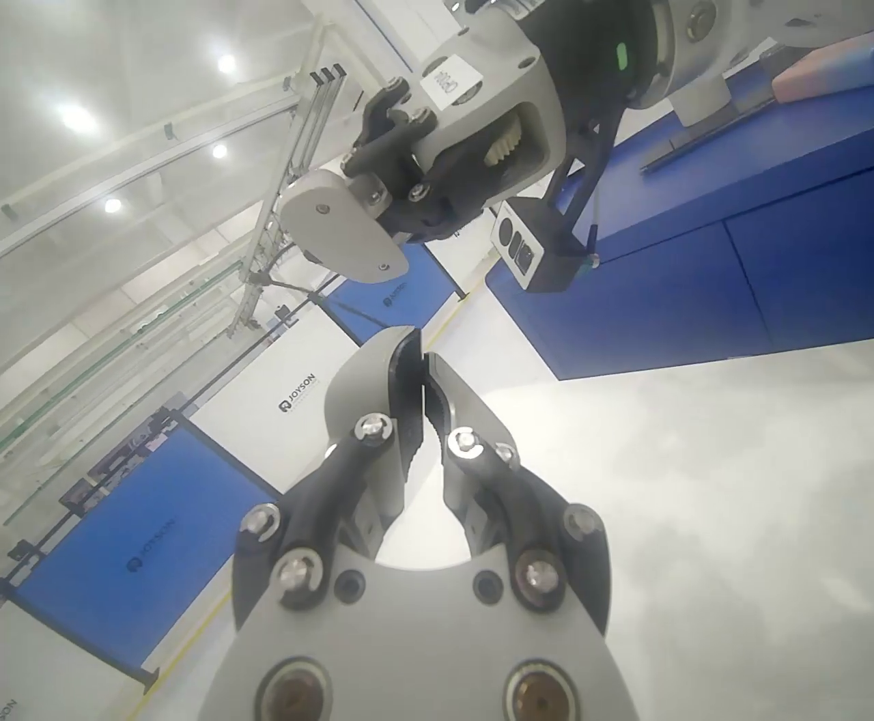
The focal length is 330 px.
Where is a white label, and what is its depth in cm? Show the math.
Pixel: (453, 76)
Edge pixels: (429, 96), (469, 65)
Apparent size = sqrt((469 - 429)^2 + (96 - 65)^2) = 51 px
Physical size ≈ 1.7 cm
Depth = focal length * physical size / apparent size = 330 * 1.7 / 51 = 11.0 cm
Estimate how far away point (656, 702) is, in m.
0.174
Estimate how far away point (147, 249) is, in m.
4.857
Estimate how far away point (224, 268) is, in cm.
650.6
